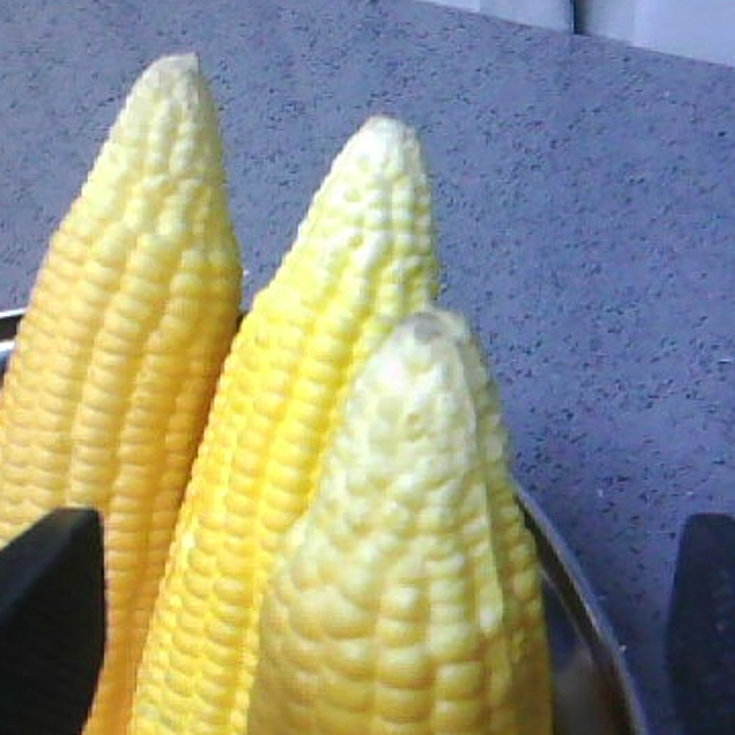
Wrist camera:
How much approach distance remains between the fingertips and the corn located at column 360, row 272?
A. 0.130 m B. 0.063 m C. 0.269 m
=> B
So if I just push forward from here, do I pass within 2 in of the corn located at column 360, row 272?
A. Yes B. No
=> A
